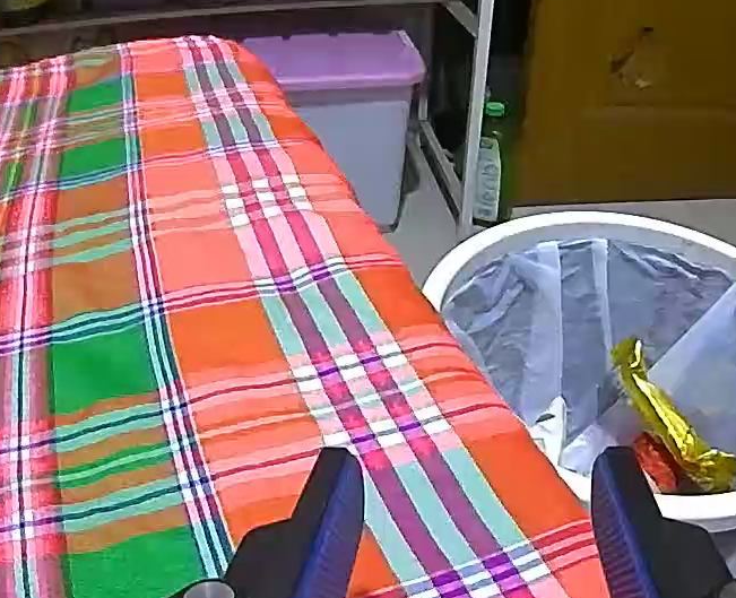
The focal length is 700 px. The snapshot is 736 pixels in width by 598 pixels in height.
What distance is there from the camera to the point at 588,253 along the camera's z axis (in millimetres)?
446

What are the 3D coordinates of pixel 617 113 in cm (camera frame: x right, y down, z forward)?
(48.1, -36.4, 126.0)

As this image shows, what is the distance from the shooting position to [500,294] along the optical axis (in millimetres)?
438

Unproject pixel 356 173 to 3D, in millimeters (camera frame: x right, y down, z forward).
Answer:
(-22, -217, 1201)

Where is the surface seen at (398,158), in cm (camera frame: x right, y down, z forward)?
(5.0, -24.3, 119.2)

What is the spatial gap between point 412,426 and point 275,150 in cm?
22.6

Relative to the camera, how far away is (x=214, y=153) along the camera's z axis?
0.409m

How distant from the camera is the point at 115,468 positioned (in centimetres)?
22.1

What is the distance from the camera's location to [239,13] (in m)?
1.199

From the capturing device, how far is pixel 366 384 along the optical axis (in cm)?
25.7

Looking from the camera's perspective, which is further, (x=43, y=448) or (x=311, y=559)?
(x=43, y=448)

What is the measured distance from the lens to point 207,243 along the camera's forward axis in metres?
0.330

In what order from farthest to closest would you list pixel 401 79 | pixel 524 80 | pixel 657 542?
pixel 524 80 → pixel 401 79 → pixel 657 542

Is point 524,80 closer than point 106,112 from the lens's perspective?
No

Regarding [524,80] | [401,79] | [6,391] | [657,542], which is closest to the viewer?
[657,542]

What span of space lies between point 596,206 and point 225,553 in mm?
1322

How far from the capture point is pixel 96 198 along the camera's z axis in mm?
365

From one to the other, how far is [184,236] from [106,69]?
11.24 inches

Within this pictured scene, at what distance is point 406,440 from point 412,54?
3.356 feet

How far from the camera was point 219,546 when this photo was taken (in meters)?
0.198

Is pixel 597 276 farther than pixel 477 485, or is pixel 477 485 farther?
pixel 597 276

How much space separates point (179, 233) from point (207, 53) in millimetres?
280

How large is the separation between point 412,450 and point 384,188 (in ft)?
3.380
